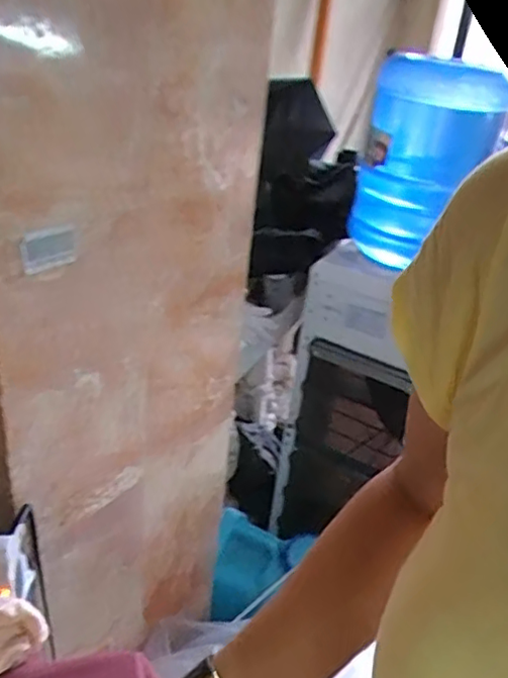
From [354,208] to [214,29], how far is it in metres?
0.636

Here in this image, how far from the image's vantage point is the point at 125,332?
2.369 ft

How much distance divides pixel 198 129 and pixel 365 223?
0.575m

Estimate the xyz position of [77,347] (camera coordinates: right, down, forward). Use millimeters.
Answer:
(-194, 9, 668)

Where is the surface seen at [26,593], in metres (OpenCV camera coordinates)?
(-0.237, 0.266, 0.640)

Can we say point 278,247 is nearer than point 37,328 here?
No

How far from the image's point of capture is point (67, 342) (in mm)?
654

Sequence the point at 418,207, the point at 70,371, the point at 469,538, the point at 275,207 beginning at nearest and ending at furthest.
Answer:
the point at 469,538 → the point at 70,371 → the point at 418,207 → the point at 275,207

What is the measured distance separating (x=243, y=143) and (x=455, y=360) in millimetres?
568

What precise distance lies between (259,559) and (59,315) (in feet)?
2.710

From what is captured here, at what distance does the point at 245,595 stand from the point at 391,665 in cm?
105.5

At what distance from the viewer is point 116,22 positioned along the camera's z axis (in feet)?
1.775

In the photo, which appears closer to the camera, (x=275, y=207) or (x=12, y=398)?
(x=12, y=398)

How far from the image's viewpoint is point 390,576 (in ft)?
1.375

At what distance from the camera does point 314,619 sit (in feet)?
1.354

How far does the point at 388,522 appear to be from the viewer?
0.428 metres

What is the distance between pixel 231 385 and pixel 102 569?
12.77 inches

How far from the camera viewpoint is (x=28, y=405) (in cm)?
63.0

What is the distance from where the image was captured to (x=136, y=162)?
640 millimetres

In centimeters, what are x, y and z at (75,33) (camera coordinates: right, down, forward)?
(-15.0, -25.5, 50.5)

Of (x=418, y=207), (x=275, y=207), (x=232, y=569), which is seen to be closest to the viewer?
(x=418, y=207)

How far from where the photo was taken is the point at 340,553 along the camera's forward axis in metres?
0.427

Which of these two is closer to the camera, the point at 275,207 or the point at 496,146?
the point at 496,146
